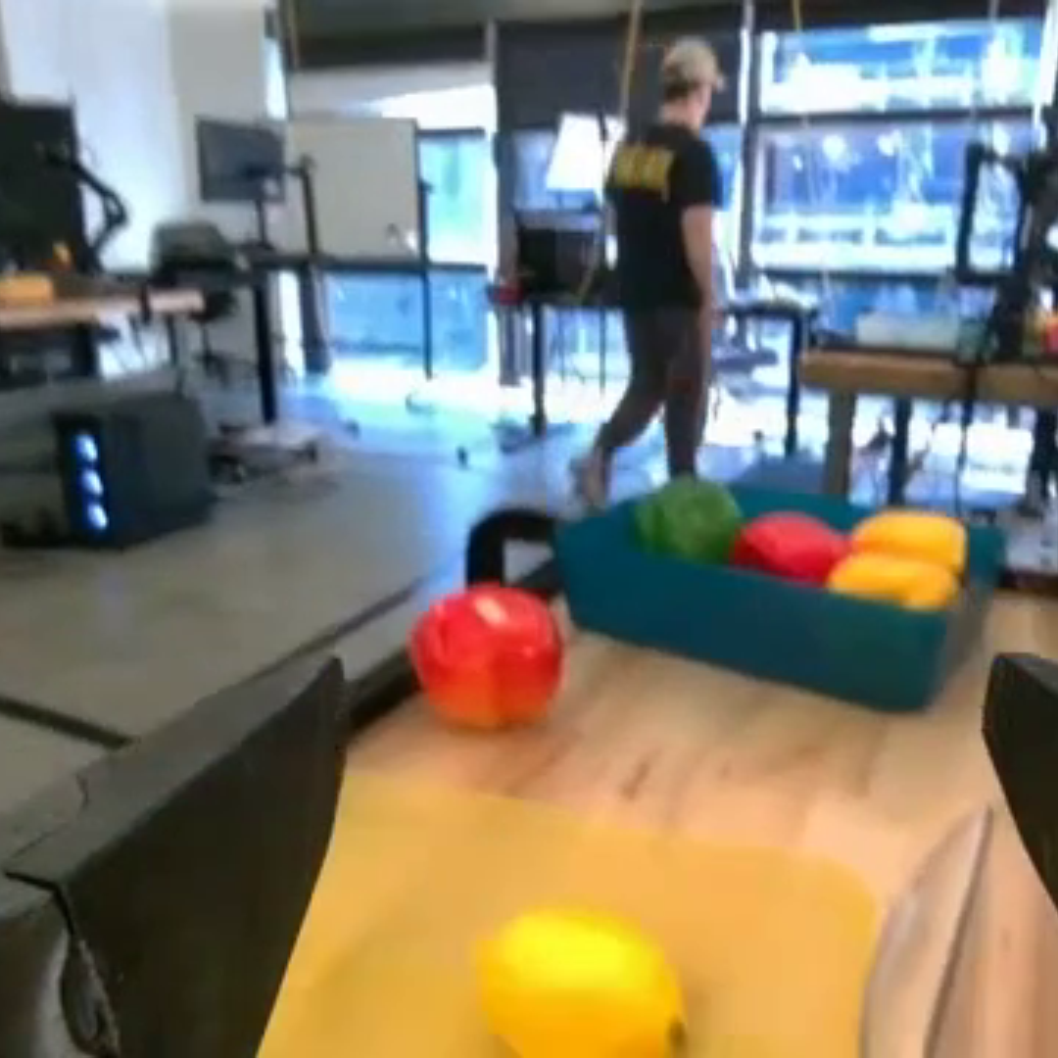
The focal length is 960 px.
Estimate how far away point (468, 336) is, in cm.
529.9
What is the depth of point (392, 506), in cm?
392.1
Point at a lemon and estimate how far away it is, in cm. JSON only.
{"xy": [580, 988], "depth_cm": 27.5}
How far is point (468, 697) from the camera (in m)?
0.477
